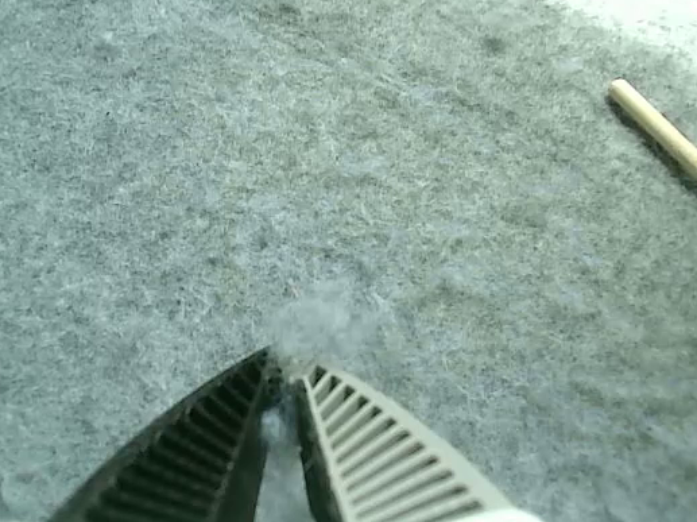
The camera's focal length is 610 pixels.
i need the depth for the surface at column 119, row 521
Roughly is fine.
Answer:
Close to 8 cm.
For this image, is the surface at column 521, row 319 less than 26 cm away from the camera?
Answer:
yep
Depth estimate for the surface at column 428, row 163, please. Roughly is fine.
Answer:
Somewhere near 18 cm.
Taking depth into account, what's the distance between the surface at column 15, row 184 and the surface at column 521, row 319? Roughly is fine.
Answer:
Straight line: 15 cm.
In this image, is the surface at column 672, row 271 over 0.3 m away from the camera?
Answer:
nope
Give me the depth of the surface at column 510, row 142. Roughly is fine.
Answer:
19 cm or so.
